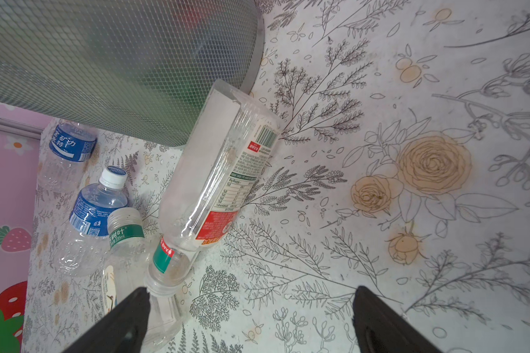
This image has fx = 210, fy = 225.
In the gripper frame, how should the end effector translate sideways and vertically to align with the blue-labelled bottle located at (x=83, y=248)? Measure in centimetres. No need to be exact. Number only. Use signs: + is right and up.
(-24, -13)

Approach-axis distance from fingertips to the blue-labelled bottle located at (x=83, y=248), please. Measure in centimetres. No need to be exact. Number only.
17

